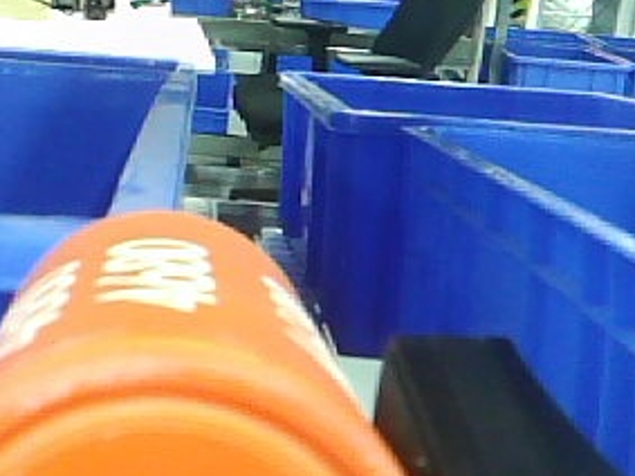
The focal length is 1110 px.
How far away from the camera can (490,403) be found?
0.346 ft

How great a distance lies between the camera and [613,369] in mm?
368

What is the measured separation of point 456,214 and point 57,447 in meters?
0.500

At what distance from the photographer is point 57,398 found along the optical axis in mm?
81

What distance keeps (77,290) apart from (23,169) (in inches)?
23.33

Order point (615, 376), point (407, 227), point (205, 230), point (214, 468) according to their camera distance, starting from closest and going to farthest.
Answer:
point (214, 468) → point (205, 230) → point (615, 376) → point (407, 227)

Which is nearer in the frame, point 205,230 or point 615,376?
point 205,230

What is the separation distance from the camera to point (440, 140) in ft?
2.081

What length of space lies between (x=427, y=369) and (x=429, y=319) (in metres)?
0.522

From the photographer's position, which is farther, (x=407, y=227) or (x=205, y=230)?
(x=407, y=227)

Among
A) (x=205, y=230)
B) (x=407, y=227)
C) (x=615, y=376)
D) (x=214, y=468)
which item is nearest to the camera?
(x=214, y=468)

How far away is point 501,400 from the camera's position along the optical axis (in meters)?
0.106

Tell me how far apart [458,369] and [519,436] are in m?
0.011

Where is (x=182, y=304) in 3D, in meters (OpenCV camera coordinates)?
(-0.013, 0.006, 0.105)

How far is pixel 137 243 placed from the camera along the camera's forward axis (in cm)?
12.8

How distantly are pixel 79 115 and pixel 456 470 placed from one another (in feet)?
2.000

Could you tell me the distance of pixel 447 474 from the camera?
9.5cm

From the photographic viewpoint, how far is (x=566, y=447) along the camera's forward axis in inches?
3.97

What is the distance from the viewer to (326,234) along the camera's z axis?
0.768 metres

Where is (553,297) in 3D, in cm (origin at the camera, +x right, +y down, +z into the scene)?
(8.3, 2.0, 42.6)

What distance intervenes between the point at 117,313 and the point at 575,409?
12.92 inches

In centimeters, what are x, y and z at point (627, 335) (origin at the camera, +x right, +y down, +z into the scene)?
(8.9, 2.7, 35.3)
